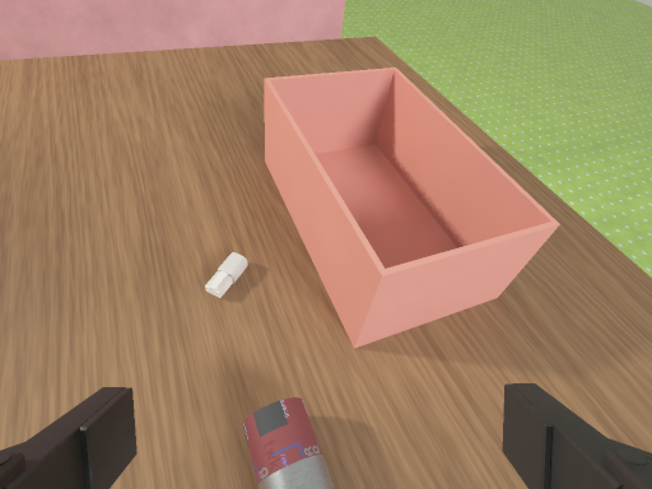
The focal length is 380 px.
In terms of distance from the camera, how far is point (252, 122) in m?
0.40

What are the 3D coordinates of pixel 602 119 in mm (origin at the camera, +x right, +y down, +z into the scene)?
(1432, -649, 1941)

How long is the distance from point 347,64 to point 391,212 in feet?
0.95

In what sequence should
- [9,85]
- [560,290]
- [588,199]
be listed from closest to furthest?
[560,290] → [9,85] → [588,199]

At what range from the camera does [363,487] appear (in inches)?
7.71

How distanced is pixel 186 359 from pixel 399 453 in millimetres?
135

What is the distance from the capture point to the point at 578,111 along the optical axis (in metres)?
1.97

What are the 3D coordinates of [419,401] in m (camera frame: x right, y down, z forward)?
(0.057, 0.095, 0.228)

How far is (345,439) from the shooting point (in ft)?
0.69

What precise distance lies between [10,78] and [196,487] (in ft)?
1.50

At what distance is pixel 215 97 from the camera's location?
423mm

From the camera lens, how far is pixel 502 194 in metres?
0.25

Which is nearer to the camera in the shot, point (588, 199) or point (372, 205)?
point (372, 205)

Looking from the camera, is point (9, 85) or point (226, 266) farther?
point (9, 85)

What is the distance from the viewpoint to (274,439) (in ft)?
0.58

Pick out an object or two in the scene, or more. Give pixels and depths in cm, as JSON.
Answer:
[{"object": "bin", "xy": [394, 200], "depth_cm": 33.9}, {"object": "battery", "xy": [285, 447], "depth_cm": 17.4}, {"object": "plug", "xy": [227, 274], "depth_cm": 25.8}]

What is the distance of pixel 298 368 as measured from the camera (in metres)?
0.23

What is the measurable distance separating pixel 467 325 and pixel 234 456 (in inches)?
6.80
